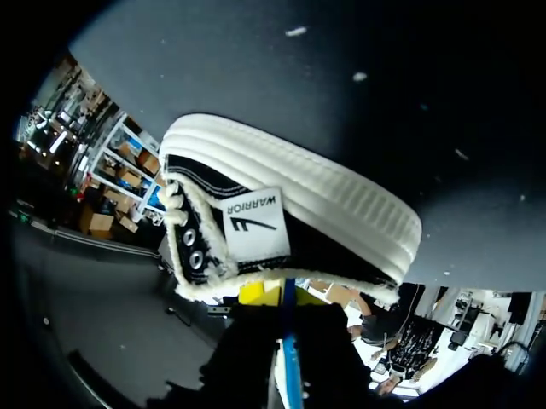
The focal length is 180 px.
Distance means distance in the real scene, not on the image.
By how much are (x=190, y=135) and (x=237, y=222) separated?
7.7 centimetres

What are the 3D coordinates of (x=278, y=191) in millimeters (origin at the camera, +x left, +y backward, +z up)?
(3, -88, 13)

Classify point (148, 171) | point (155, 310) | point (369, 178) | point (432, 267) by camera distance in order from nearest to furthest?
point (369, 178) < point (432, 267) < point (148, 171) < point (155, 310)

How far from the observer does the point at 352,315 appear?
2.72 m

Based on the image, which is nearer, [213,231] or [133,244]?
[213,231]

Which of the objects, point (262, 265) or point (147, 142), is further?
point (147, 142)

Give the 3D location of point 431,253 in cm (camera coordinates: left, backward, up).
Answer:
(-11.4, -10.2, -2.8)

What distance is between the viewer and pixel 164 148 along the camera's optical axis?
0.13 meters

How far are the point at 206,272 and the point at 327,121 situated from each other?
3.88 inches

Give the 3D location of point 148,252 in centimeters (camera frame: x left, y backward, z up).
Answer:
(322.0, -331.1, -84.0)

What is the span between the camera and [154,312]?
8.680ft

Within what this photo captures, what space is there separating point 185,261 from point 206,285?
0.99 inches

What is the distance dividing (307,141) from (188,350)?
155.98 inches

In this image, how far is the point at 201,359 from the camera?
7.794 feet

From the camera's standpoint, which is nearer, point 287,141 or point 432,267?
point 287,141

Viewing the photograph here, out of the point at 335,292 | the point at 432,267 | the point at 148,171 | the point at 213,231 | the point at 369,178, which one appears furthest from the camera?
the point at 148,171

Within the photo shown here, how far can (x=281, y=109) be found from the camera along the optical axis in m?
0.07

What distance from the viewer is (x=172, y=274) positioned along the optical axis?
3.57 meters

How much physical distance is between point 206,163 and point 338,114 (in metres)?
0.09

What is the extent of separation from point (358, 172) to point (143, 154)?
296.3 cm

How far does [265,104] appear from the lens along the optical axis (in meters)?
0.07

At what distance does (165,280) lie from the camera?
3.52 metres

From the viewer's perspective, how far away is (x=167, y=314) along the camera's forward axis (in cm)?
291.2
